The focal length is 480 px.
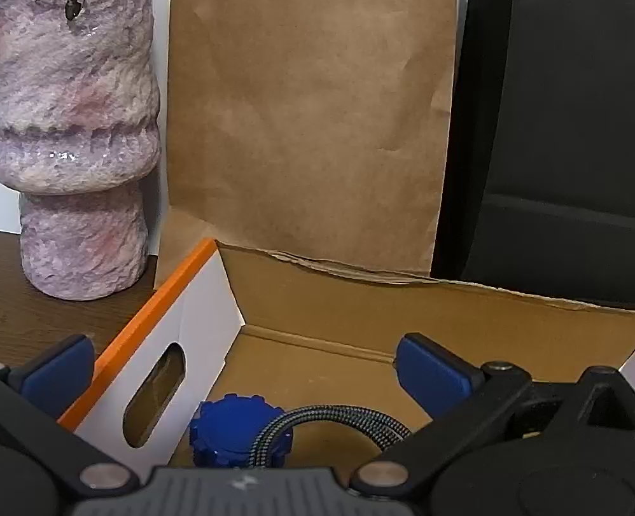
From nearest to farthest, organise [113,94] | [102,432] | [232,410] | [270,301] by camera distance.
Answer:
[102,432]
[232,410]
[113,94]
[270,301]

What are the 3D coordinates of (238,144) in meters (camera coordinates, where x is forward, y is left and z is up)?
(0.324, 0.055, 0.079)

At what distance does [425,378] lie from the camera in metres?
0.12

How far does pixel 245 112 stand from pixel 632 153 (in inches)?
10.64

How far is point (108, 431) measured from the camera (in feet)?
0.59

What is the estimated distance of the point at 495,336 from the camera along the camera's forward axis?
0.31m

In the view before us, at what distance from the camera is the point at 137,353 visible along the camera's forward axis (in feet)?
0.68

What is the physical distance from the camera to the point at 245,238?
0.35 m

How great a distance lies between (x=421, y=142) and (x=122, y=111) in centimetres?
20.2

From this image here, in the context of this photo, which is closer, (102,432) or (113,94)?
(102,432)

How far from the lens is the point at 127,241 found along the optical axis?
0.35m

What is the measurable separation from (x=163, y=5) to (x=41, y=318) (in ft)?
0.86

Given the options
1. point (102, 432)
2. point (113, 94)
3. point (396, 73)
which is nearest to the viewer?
point (102, 432)

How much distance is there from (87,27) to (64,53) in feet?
0.07

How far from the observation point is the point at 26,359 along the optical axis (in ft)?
0.88

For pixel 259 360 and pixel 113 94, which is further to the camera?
pixel 259 360

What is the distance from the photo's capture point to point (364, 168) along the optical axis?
314 mm

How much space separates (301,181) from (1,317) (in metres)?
0.25

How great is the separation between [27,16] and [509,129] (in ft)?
0.98

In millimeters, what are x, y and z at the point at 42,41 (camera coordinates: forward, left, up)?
(229, 163, 130)

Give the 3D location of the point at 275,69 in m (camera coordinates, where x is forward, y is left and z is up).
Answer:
(0.301, 0.026, 0.126)

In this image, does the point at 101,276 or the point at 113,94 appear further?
the point at 101,276

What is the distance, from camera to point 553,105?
0.25 m
